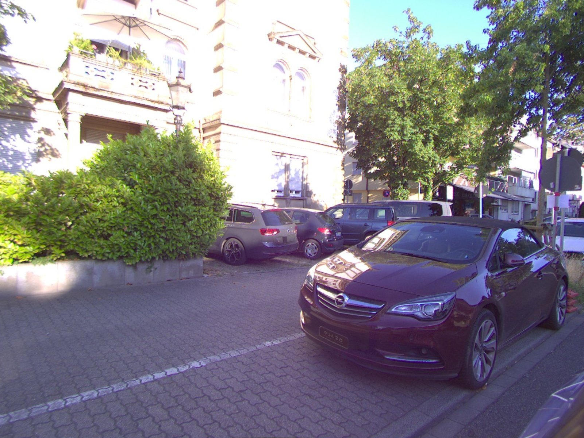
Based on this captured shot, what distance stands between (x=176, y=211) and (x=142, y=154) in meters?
1.11

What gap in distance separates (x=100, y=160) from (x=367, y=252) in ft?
21.9

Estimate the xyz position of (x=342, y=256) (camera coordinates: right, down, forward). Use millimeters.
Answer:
(558, 408, 4110)

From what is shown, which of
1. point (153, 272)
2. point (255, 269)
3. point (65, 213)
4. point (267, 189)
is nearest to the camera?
point (65, 213)

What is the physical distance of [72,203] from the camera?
17.4ft

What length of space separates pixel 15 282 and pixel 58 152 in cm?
803

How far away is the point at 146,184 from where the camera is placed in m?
6.12

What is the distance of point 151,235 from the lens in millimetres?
6120

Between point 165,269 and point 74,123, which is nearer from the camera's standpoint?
point 165,269

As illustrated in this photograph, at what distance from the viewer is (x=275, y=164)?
16.3 metres

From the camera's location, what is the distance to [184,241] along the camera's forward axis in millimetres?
6551

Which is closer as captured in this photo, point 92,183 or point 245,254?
point 92,183

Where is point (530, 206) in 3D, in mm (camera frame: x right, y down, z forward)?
(29755, -1540, 47059)

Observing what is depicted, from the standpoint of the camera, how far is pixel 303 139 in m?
17.0

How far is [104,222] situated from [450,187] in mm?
23418

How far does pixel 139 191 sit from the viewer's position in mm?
6025

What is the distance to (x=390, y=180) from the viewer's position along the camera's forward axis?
1935cm

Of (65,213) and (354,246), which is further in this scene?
(65,213)

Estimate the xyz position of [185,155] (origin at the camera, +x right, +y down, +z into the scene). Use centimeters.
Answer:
(-194, -112, 652)

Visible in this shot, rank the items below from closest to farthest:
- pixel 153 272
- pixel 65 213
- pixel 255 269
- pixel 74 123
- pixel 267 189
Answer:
pixel 65 213 → pixel 153 272 → pixel 255 269 → pixel 74 123 → pixel 267 189

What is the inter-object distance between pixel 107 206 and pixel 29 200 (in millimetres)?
1051

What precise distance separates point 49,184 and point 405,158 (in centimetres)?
1696

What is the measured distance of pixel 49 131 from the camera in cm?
1134
